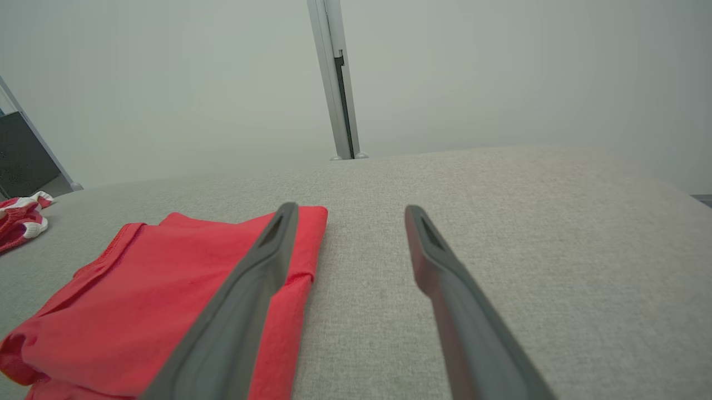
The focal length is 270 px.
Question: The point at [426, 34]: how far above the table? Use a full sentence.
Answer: Relative to the table, the height of the point at [426, 34] is 5.2 inches.

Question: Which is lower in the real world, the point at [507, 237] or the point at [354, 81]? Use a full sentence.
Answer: Of the point at [507, 237] and the point at [354, 81], the point at [507, 237] is lower.

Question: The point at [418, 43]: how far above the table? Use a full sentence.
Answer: The point at [418, 43] is 4.6 inches above the table.

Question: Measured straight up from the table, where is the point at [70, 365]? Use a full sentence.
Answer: Relative to the table, the height of the point at [70, 365] is 1.3 inches.

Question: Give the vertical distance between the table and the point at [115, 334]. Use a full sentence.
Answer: The point at [115, 334] is 1.3 inches above the table.

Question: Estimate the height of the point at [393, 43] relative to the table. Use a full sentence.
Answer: Measured up from the table, the point at [393, 43] is at 4.8 inches.

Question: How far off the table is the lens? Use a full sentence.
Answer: The lens's height over the table is 7.1 inches.

